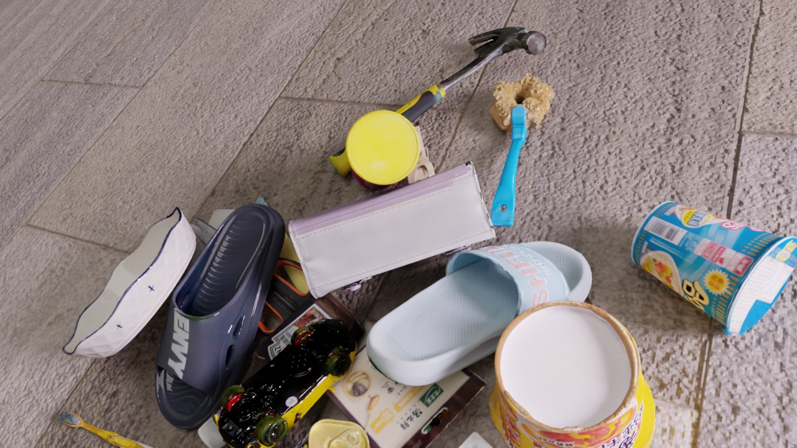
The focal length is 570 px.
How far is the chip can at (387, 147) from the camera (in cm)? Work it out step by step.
Edges: (382, 109), (382, 186)
True size across the line of sight ≈ 8.6 cm
Size in the image = 186 − 109 = 77 px
Distance from the camera = focal length × true size / size in the image = 570 × 8.6 / 77 = 63.7 cm
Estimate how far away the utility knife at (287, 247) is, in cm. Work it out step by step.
Edges: (262, 197), (305, 294)
True size across the line of sight ≈ 13.5 cm
Size in the image = √((305 − 262)² + (294 − 197)²) = 106 px
Distance from the camera = focal length × true size / size in the image = 570 × 13.5 / 106 = 72.6 cm
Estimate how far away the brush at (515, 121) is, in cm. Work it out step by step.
Edges: (538, 78), (491, 222)
True size across the line of sight ≈ 18.4 cm
Size in the image = √((538 − 491)² + (222 − 78)²) = 151 px
Distance from the camera = focal length × true size / size in the image = 570 × 18.4 / 151 = 69.5 cm
